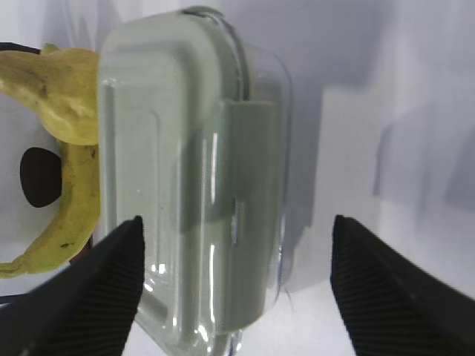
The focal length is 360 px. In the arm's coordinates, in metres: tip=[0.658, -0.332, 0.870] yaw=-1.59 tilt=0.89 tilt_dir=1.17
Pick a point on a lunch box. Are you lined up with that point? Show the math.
Lunch box: at (194, 186)
Where the gripper would land if lowered straight down: (331, 211)
Error right in the image ≈ -0.019 m
Error up in the image ≈ 0.017 m
Image right, in the arm's axes = (cos(yaw), sin(yaw)) = (cos(-1.59), sin(-1.59)) = (-0.019, -1.000)
Image up, in the arm's axes = (-sin(yaw), cos(yaw)) = (1.000, -0.019)
Move = error right · image right + error up · image up = -0.019 · (-0.019, -1.000) + 0.017 · (1.000, -0.019) = (0.017, 0.019) m
Goal = tip + move = (0.658, -0.332) + (0.017, 0.019) = (0.675, -0.313) m
Distance to move = √(0.017² + 0.019²) = 0.025 m
Lined up (within 0.02 m)? 0.025 ≥ 0.02, so no
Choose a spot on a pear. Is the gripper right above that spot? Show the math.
Pear: at (63, 89)
Where the gripper would land if lowered straight down: (331, 211)
Error right in the image ≈ -0.176 m
Error up in the image ≈ 0.060 m
Image right, in the arm's axes = (cos(yaw), sin(yaw)) = (cos(-1.59), sin(-1.59)) = (-0.019, -1.000)
Image up, in the arm's axes = (-sin(yaw), cos(yaw)) = (1.000, -0.019)
Move = error right · image right + error up · image up = -0.176 · (-0.019, -1.000) + 0.060 · (1.000, -0.019) = (0.063, 0.175) m
Goal = tip + move = (0.658, -0.332) + (0.063, 0.175) = (0.721, -0.157) m
Distance to move = √(0.063² + 0.175²) = 0.186 m
Lined up (within 0.02 m)? 0.186 ≥ 0.02, so no
